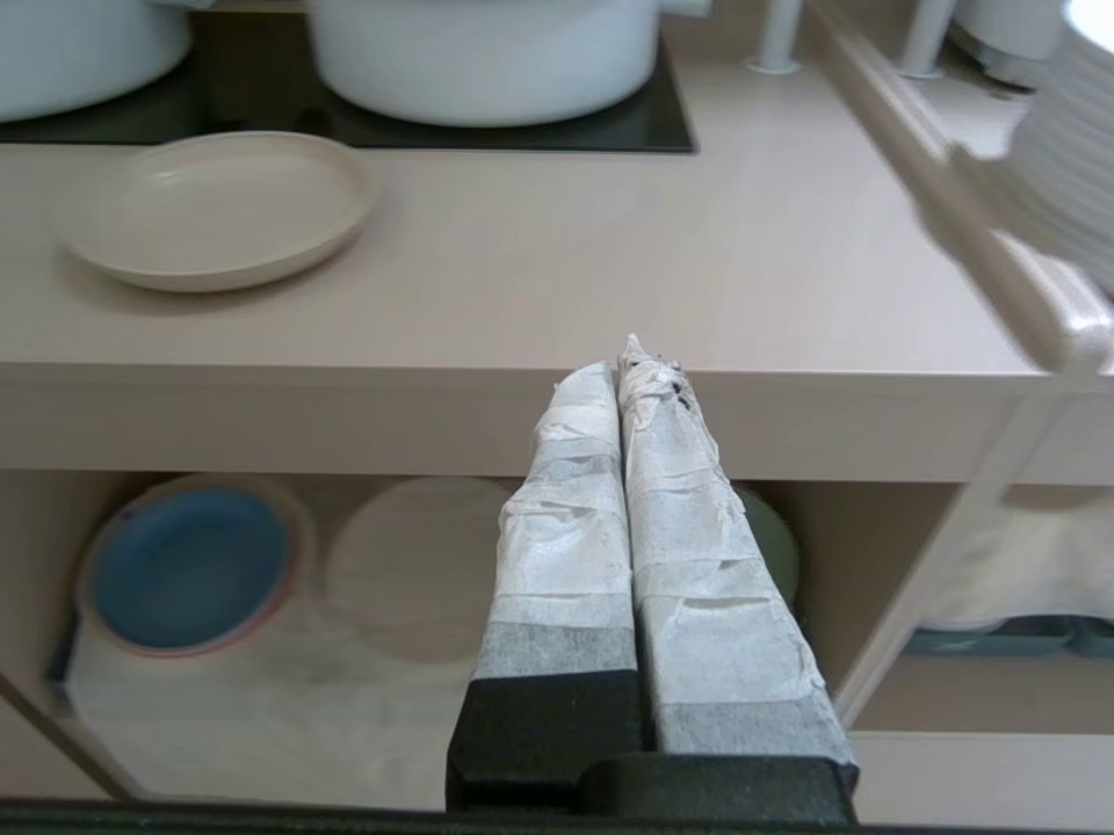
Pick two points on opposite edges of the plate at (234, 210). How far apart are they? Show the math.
Actual size ≈ 20.1 cm
Edge pixels: (58, 233), (379, 192)
Size in pixels = sqrt((379 - 58)^2 + (233 - 192)^2) = 324 px
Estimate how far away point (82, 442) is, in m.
0.449
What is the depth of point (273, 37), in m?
0.755
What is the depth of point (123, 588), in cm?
76.9
